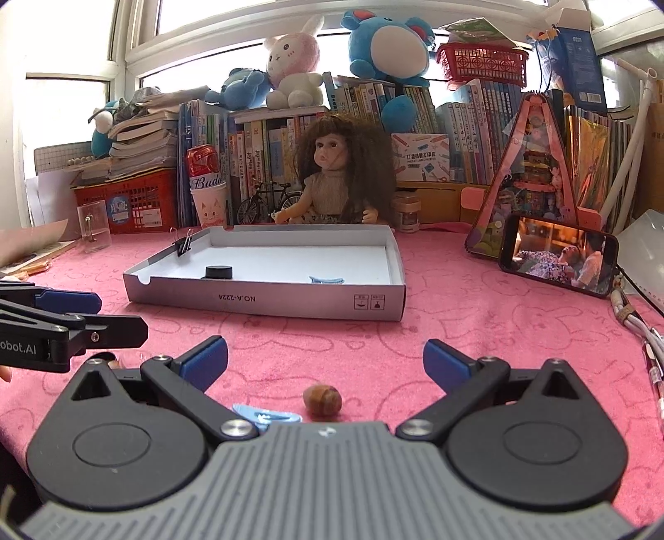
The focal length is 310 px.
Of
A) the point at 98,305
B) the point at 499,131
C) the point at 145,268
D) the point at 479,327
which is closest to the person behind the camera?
the point at 98,305

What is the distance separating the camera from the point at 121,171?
62.7 cm

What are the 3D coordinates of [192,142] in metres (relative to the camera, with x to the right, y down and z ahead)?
(-0.307, -0.276, 0.614)

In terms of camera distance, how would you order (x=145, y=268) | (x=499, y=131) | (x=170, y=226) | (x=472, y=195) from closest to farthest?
(x=145, y=268), (x=472, y=195), (x=499, y=131), (x=170, y=226)

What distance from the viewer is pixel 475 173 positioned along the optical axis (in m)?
0.566

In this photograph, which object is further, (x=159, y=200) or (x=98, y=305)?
(x=159, y=200)

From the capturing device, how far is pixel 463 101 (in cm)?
54.6

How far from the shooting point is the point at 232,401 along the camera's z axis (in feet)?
0.591

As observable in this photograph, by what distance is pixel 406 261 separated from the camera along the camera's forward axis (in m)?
0.418

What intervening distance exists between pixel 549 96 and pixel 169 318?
808 millimetres

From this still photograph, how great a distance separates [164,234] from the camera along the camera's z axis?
2.105ft

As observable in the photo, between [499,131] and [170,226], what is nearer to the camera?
[499,131]

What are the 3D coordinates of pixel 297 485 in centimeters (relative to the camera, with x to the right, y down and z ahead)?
(-0.5, 3.6, 4.1)

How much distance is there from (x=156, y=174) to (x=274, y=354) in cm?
59.5

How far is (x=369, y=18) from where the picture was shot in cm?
56.0

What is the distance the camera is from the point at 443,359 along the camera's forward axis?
0.107 metres

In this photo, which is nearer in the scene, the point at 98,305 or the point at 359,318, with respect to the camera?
the point at 98,305

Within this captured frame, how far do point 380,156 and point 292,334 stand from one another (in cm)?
35.7

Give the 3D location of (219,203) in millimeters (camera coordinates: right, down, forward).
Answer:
(-224, -127, 607)

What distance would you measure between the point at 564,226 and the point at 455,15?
2.165 ft

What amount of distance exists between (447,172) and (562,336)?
432 mm

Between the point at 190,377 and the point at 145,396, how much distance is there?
0.020 m

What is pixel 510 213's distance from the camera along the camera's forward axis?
1.195 feet
